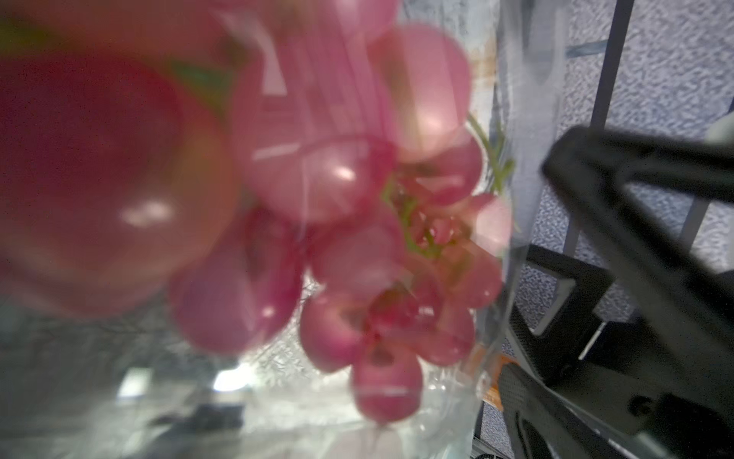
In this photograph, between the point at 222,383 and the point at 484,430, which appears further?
the point at 484,430

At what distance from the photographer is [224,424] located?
9.0cm

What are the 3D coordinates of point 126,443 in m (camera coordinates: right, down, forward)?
(-0.074, 0.061, 0.078)

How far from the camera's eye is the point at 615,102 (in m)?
0.27

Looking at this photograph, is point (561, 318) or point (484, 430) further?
point (484, 430)

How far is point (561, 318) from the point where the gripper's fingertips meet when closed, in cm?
11.8

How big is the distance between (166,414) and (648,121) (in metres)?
0.42

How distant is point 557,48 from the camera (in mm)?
282

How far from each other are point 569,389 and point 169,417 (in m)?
0.17

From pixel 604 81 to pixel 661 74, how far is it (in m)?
0.04

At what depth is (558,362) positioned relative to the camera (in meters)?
0.14

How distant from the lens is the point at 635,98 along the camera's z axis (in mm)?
258

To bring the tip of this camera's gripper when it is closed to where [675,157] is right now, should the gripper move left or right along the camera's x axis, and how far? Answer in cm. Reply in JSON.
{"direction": "right", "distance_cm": 6.9}

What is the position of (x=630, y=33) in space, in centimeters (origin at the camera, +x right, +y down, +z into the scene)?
(25.0, -17.6, 24.8)

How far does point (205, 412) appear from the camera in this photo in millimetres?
78

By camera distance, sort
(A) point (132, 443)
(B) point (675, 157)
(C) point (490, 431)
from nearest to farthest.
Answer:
(B) point (675, 157) < (A) point (132, 443) < (C) point (490, 431)

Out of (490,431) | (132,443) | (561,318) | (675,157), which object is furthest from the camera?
(490,431)

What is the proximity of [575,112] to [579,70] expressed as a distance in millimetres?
40

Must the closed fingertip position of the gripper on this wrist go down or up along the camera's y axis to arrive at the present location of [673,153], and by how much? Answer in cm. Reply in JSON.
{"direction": "up", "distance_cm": 6.6}

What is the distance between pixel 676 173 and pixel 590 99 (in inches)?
11.89

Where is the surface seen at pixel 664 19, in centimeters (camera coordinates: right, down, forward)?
(26.6, -17.7, 23.3)

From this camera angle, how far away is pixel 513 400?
3.29 inches

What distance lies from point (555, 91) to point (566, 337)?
27.4 cm

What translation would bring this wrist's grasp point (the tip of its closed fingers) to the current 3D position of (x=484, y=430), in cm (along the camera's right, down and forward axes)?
(24.5, 35.8, 46.2)

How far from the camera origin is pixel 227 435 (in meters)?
0.10

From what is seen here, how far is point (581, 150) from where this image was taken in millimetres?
64
